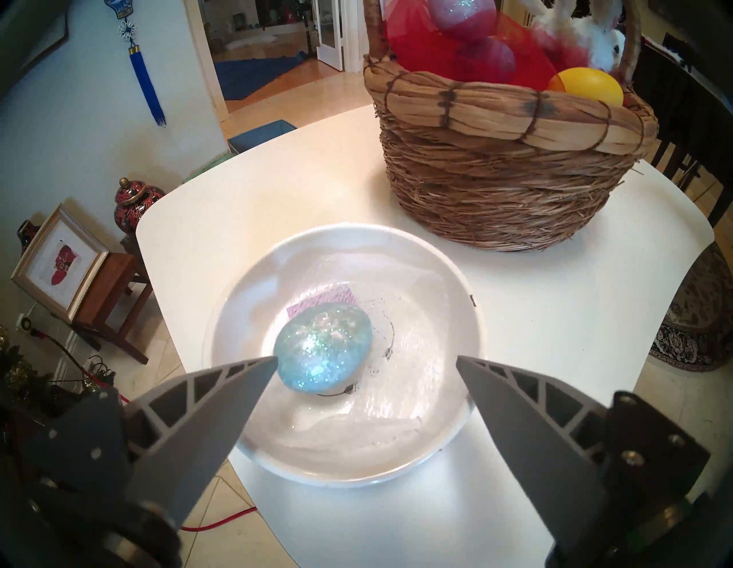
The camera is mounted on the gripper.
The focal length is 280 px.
distance from the glittery light-blue egg at x=323, y=351 to the surface at x=239, y=40 is roughly 236 in
Measured point to point, the shallow white bowl at x=421, y=313 and the surface at x=407, y=500 are 4 in apart.
The shallow white bowl at x=421, y=313 lies at roughly 7 in from the camera.
The glittery light-blue egg at x=323, y=351 is at a depth of 5 in.
Seen from the camera, the surface at x=239, y=40 lies at a depth of 154 in.
